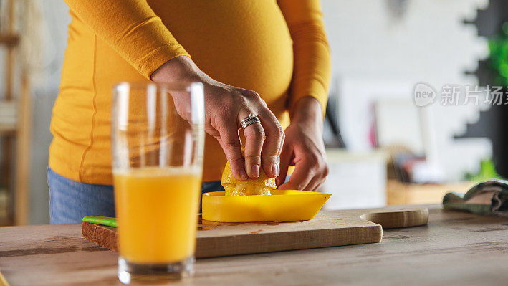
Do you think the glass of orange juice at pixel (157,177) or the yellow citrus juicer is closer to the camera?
the glass of orange juice
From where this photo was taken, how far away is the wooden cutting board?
81.4 centimeters
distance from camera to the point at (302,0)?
125.0 centimeters
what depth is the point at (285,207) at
87.4 centimeters
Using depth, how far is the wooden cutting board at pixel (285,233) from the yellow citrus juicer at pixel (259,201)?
6.2 centimeters
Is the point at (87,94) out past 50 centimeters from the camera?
yes
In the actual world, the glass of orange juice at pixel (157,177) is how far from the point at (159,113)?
5.0 centimeters
